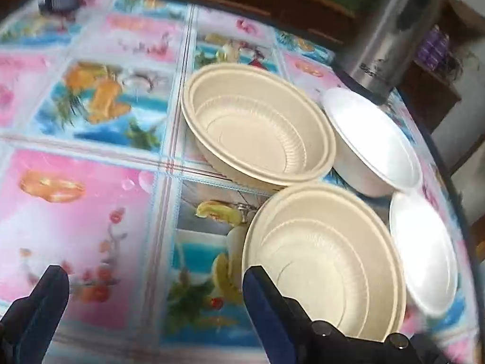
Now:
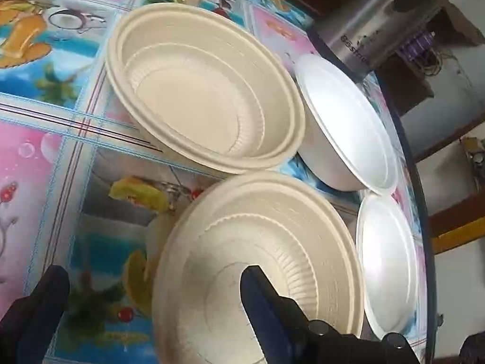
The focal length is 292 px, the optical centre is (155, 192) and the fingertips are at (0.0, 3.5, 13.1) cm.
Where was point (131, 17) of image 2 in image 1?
[193, 78]
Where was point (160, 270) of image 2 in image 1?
[241, 267]
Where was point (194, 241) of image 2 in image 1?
[260, 243]
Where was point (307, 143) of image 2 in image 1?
[340, 159]
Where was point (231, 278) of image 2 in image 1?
[295, 272]
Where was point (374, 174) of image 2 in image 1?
[401, 177]
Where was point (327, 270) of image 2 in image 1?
[372, 262]
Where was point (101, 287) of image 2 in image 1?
[196, 282]
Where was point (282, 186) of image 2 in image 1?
[323, 192]
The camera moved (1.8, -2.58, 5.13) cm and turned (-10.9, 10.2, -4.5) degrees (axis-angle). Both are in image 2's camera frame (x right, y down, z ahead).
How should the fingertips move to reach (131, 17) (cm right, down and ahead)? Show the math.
In image 1: (193, 78)
Lens distortion: too large to triangulate
Estimated depth ≈ 16.4 cm
Right of the camera ≈ -1.6 cm
Down from the camera ≈ -11.3 cm
Offset = (right, down, depth) - fingertips = (-1.6, -11.3, 16.4) - (0.0, 3.5, 13.1) = (-1.6, -14.8, 3.3) cm
Is that point where the fingertips would close? no
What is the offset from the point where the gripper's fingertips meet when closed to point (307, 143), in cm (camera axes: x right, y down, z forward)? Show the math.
In image 1: (340, 159)
Lens distortion: too large to triangulate
Estimated depth ≈ 20.4 cm
Right of the camera ≈ 11.9 cm
Down from the camera ≈ -3.9 cm
Offset = (right, down, depth) - fingertips = (11.9, -3.9, 20.4) - (0.0, 3.5, 13.1) = (11.9, -7.4, 7.3) cm
Is that point where the fingertips would close? no
